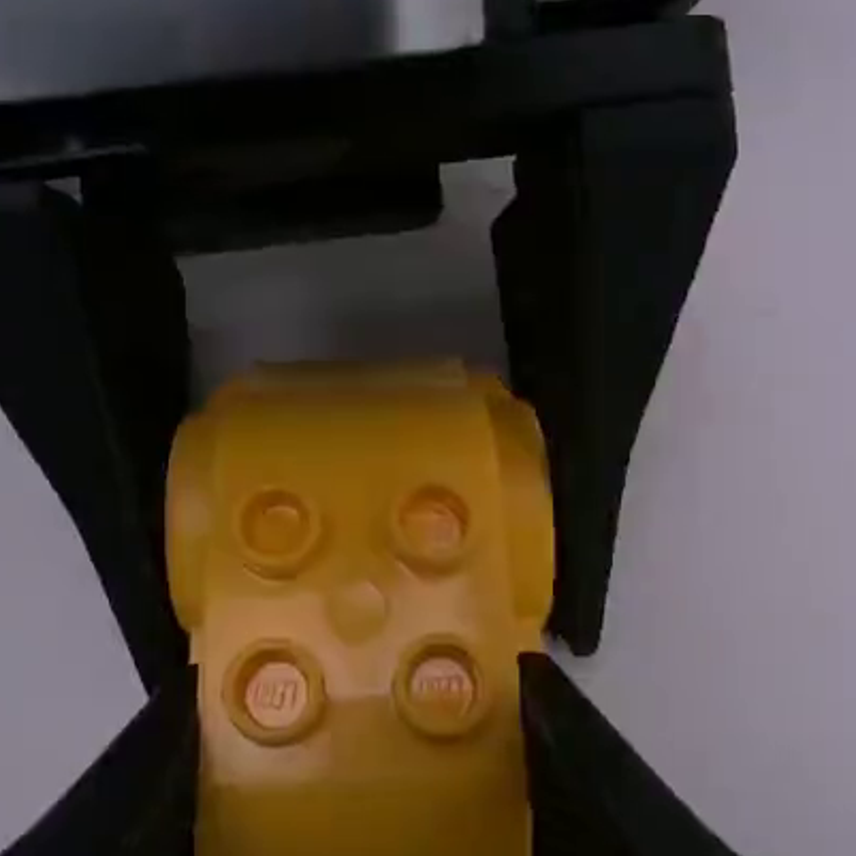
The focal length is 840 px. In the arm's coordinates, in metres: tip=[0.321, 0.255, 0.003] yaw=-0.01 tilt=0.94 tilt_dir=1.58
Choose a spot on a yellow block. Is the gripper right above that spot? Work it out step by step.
Yellow block: at (359, 820)
Going straight down, the gripper lands at: (373, 707)
Error right in the picture ≈ -0.001 m
Error up in the picture ≈ -0.012 m
Picture right, in the arm's axes = (cos(yaw), sin(yaw)) = (cos(-0.01), sin(-0.01)) = (1.000, -0.010)
Picture up, in the arm's axes = (-sin(yaw), cos(yaw)) = (0.010, 1.000)
Move = error right × picture right + error up × picture up = -0.001 × (1.000, -0.010) + (-0.012) × (0.010, 1.000) = (-0.001, -0.012) m
New position = tip + move = (0.321, 0.255) + (-0.001, -0.012) = (0.320, 0.243) m
Length of the move = √((-0.001)² + (-0.012)²) = 0.012 m
Lined up (within 0.02 m)? 0.012 < 0.02, so yes
